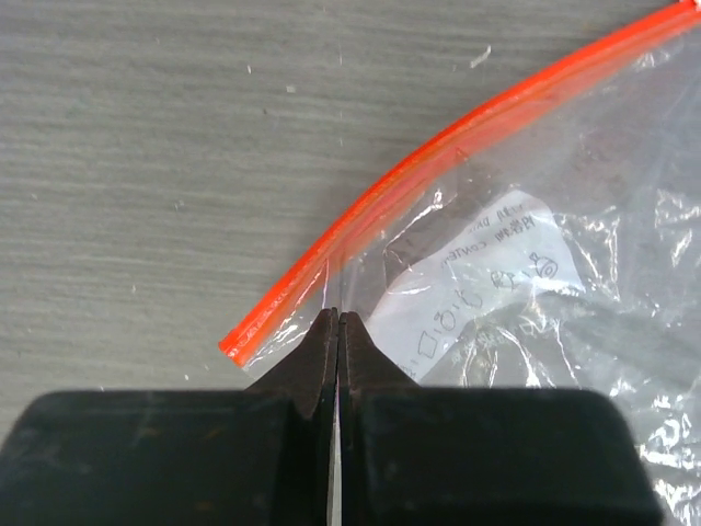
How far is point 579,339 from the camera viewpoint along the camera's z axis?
207 mm

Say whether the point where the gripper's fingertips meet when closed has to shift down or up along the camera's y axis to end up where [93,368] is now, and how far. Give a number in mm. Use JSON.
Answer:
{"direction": "down", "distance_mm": 33}

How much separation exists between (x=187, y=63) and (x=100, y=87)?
44mm

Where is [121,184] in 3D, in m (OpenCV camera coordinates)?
(-0.108, -0.040, 0.207)

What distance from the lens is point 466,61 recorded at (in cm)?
19.5

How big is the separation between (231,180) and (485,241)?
122mm

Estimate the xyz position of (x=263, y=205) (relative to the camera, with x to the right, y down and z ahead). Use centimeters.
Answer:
(-3.9, -3.0, 20.5)

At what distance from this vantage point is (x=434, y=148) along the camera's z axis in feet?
0.597

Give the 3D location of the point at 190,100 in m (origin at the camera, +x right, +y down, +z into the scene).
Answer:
(-0.073, -0.079, 0.202)

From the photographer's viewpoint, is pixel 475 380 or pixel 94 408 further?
pixel 475 380

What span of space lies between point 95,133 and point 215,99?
0.199ft

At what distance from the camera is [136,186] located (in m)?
0.207

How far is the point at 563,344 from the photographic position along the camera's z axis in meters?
0.207

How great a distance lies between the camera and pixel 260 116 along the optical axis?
201 millimetres

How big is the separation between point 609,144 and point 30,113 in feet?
0.900

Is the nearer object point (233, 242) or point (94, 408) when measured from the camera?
point (94, 408)

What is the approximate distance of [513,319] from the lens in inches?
8.08

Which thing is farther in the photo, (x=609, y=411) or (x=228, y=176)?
(x=228, y=176)

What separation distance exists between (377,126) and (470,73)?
0.159 feet

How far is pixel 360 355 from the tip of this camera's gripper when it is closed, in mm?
50

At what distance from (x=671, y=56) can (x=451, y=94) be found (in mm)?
99

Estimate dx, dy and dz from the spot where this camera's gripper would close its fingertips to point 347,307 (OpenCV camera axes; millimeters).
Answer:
(4, 1, 57)

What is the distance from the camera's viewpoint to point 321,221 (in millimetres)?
205

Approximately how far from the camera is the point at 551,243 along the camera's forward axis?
0.650ft

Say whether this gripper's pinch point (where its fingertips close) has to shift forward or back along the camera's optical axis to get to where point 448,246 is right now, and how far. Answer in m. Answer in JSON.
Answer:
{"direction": "forward", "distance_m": 0.050}
